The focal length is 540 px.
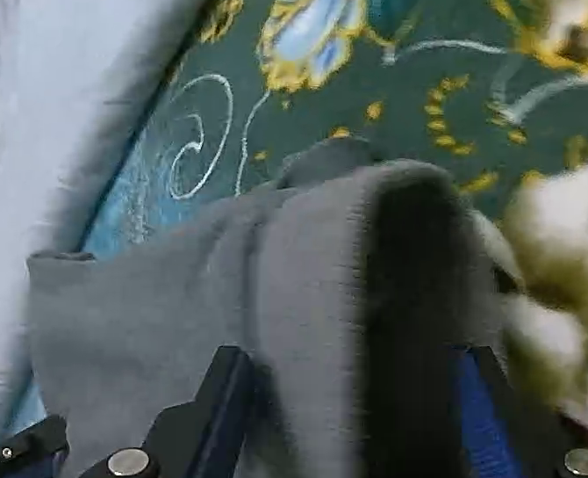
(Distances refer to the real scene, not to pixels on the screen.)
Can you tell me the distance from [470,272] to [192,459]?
79mm

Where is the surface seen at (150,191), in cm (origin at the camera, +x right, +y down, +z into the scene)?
(-9.4, -3.1, 34.3)

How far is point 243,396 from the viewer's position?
0.109 m

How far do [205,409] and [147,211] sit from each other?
0.260 metres

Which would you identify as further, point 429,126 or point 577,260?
point 429,126

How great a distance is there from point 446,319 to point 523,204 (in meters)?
0.048

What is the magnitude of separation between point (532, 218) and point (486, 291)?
0.034m

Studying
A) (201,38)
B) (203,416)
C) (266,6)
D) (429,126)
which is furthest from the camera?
(201,38)

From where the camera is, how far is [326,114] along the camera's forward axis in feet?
0.738

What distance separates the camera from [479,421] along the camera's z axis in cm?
9.1

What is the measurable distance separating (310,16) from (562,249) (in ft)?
0.567

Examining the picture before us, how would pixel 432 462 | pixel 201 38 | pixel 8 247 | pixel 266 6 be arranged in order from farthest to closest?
pixel 8 247 → pixel 201 38 → pixel 266 6 → pixel 432 462

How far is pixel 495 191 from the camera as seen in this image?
158 millimetres

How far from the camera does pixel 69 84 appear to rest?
0.444 metres

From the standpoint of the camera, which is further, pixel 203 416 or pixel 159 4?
pixel 159 4

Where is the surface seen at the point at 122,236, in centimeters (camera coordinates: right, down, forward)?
(-12.0, -0.1, 36.2)

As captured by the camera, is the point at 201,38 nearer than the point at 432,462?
No

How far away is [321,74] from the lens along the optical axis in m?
0.234

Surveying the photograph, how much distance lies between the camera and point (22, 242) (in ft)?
1.573

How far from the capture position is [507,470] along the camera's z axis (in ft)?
0.243

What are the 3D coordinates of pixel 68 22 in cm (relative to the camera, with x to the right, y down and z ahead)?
(-25.6, -23.6, 52.9)

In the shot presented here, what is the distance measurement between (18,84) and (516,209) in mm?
744

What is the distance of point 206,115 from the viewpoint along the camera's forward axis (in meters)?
0.307
